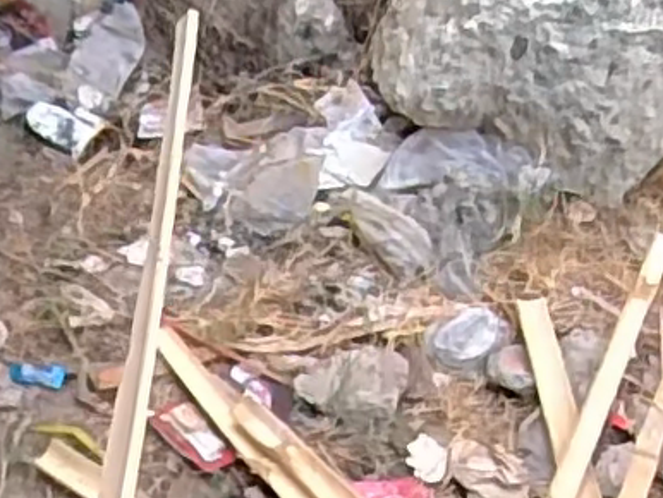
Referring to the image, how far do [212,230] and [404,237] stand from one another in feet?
0.668

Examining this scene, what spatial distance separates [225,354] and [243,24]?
0.404 m

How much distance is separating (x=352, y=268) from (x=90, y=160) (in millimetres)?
333

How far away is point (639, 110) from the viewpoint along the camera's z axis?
96.5 cm

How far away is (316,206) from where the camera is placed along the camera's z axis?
1052 mm

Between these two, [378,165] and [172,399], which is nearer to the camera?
[172,399]

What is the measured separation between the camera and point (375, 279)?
100.0 cm

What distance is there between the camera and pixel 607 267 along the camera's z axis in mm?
996

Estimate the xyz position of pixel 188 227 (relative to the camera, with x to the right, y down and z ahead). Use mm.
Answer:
(-148, -22, 1066)

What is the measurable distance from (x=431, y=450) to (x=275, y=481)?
134 millimetres

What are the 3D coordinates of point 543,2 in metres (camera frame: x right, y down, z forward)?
(0.198, -0.230, 0.944)

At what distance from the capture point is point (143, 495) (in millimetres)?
849

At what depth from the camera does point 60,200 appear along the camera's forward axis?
1096 millimetres

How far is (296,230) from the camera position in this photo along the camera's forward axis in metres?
1.048

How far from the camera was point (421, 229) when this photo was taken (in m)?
1.001

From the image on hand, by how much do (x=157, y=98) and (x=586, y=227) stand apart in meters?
0.511

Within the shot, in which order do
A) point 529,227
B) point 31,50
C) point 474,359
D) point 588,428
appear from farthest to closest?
1. point 31,50
2. point 529,227
3. point 474,359
4. point 588,428

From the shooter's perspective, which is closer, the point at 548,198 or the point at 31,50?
the point at 548,198

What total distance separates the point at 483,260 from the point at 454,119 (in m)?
0.149

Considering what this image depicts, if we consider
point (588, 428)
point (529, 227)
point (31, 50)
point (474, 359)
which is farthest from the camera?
point (31, 50)

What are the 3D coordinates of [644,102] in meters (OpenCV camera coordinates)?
(0.301, -0.142, 0.959)

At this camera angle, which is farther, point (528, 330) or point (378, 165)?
point (378, 165)

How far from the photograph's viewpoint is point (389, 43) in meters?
1.112
